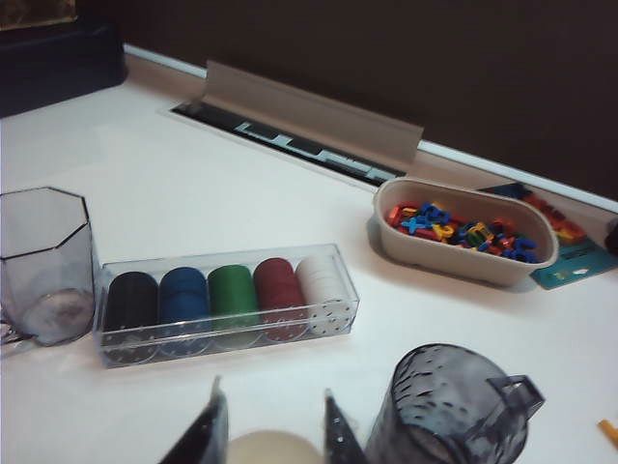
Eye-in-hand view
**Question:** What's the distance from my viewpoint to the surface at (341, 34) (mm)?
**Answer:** 629 mm

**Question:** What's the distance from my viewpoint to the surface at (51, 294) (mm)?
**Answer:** 317 mm

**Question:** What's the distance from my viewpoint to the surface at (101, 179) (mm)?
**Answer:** 528 mm

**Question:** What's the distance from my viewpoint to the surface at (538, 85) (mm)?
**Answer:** 553 mm

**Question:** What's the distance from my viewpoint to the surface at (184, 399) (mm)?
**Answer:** 329 mm

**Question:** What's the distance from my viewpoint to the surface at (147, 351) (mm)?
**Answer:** 339 mm

